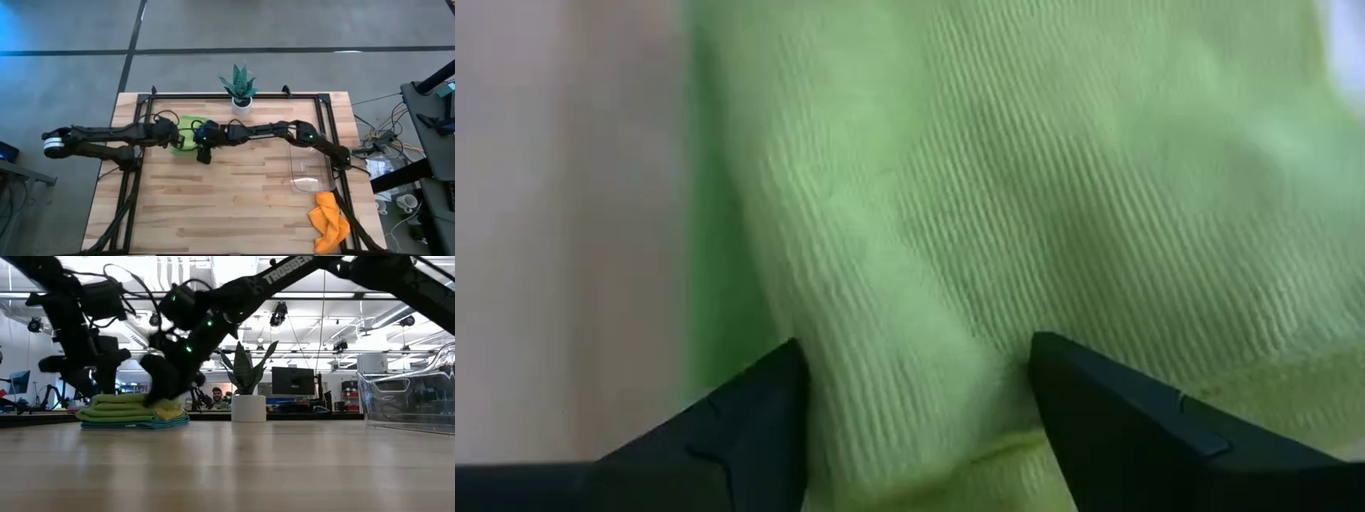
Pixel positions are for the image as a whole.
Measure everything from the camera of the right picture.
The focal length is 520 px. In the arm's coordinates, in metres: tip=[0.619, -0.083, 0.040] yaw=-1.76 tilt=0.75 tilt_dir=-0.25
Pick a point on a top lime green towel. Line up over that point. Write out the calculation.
Top lime green towel: pixel (927, 301)
Spot straight below the gripper: (943, 353)
Error right in the picture ≈ -0.004 m
Error up in the picture ≈ 0.010 m
Picture right, in the arm's axes = (cos(yaw), sin(yaw)) = (cos(-1.76), sin(-1.76)) = (-0.188, -0.982)
Picture up, in the arm's axes = (-sin(yaw), cos(yaw)) = (0.982, -0.188)
Move = error right × picture right + error up × picture up = -0.004 × (-0.188, -0.982) + 0.010 × (0.982, -0.188) = (0.011, 0.002) m
New position = tip + move = (0.619, -0.083) + (0.011, 0.002) = (0.630, -0.081) m
Length of the move = √(0.011² + 0.002²) = 0.011 m
Lined up to begin with (within 0.02 m)? 0.011 < 0.02, so yes
